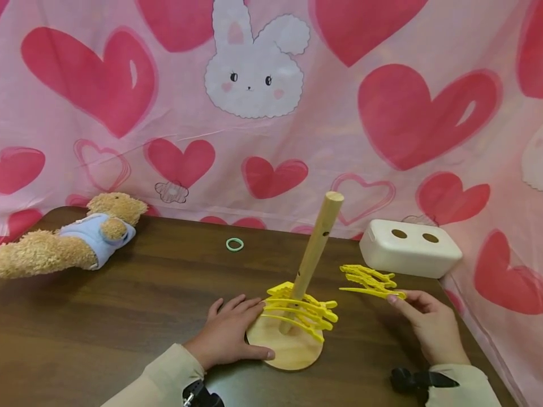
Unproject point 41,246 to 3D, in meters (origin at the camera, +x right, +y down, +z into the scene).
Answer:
(-0.372, 0.078, 0.382)

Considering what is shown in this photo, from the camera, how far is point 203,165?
23.10 inches

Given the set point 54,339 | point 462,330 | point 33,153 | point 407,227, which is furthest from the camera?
point 407,227

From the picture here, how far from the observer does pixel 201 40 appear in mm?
418

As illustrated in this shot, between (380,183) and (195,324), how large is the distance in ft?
1.70

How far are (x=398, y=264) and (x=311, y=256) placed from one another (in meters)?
0.36

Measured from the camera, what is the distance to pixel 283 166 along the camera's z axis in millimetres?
608

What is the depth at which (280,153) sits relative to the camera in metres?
0.58

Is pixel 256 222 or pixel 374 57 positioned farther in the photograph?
pixel 256 222

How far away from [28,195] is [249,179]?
0.53m

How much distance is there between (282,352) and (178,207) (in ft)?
1.46

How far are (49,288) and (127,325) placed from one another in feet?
0.64

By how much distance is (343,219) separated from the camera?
710mm

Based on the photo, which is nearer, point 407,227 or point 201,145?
point 201,145

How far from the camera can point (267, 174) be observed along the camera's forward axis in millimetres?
617

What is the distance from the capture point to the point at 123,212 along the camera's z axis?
559 mm

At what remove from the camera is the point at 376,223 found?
67.6 cm

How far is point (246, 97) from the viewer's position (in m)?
0.49

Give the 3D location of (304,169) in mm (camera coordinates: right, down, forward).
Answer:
(75, -86, 622)

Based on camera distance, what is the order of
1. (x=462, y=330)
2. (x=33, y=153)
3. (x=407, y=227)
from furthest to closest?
(x=407, y=227)
(x=462, y=330)
(x=33, y=153)

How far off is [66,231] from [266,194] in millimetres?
450

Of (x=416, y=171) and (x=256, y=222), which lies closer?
(x=416, y=171)

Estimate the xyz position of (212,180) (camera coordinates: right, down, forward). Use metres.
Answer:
(-0.142, -0.063, 0.620)
